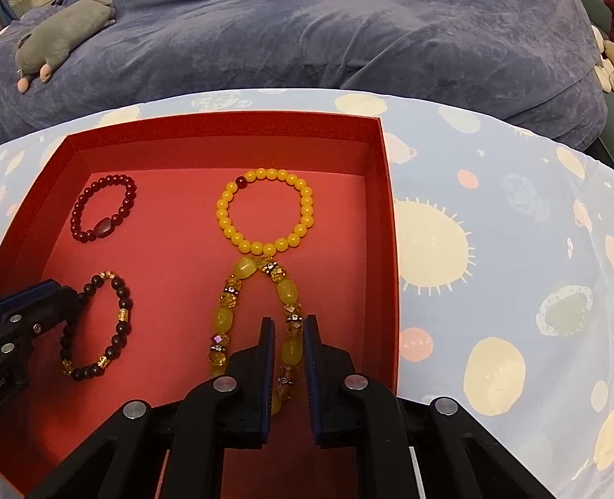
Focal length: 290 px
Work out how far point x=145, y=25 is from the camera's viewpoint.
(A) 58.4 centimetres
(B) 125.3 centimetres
A

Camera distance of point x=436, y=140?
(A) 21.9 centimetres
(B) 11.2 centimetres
A

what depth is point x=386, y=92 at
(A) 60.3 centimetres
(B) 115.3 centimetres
A

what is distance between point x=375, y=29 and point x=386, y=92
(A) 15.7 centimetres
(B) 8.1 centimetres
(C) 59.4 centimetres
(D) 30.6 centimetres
A

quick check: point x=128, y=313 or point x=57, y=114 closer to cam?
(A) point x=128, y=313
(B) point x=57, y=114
A

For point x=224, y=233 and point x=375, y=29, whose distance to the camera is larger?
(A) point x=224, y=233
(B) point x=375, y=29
B

